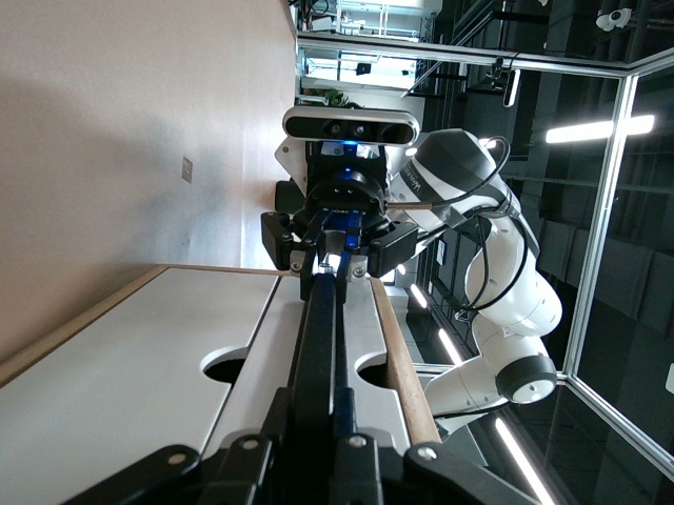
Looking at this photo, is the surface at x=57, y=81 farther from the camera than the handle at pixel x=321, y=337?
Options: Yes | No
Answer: Yes
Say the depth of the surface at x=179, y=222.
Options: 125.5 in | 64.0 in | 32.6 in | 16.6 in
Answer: 16.6 in
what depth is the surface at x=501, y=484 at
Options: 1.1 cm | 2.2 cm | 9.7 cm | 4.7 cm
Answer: 9.7 cm
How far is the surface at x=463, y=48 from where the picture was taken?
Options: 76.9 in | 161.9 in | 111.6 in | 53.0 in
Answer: 53.0 in
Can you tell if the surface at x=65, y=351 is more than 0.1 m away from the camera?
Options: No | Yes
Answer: Yes
